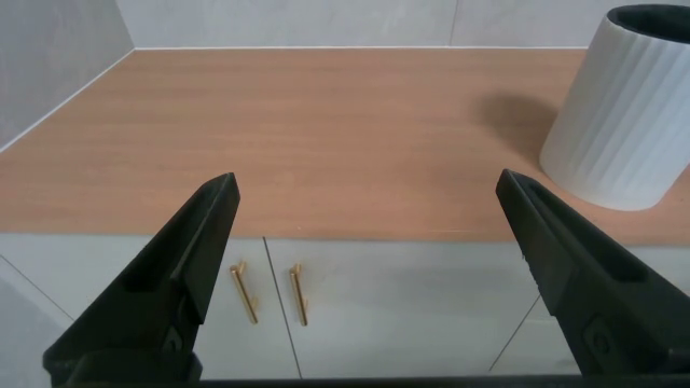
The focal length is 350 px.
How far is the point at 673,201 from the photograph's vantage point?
1.460 ft

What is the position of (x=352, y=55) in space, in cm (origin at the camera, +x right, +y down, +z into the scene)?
(2.1, -34.0, 83.5)

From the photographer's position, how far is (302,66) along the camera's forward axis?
2.578ft

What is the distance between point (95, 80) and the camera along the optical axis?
29.21 inches

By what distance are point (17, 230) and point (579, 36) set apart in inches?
45.01

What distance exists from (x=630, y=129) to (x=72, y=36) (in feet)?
3.06

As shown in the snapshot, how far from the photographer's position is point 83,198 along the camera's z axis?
45.9 centimetres

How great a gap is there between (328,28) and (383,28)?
5.20 inches

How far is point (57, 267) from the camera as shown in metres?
0.52

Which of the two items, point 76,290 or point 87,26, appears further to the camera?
point 87,26

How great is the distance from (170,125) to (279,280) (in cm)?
33.1

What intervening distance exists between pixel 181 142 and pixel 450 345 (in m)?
0.61

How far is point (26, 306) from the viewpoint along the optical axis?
59.7cm

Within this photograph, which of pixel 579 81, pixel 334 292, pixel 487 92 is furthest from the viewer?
pixel 487 92

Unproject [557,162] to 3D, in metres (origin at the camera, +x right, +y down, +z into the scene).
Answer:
(0.281, -0.045, 0.450)

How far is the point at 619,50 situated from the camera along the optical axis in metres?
0.34

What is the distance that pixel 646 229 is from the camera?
0.41 meters

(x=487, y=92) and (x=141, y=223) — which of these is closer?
(x=141, y=223)

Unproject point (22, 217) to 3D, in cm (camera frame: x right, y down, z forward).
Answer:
(-41.4, 2.7, 43.9)

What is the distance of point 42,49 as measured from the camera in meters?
0.62

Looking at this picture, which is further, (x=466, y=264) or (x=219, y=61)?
(x=219, y=61)

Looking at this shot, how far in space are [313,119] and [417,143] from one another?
0.614 ft

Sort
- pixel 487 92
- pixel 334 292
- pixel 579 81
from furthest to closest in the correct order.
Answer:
pixel 487 92 > pixel 334 292 > pixel 579 81
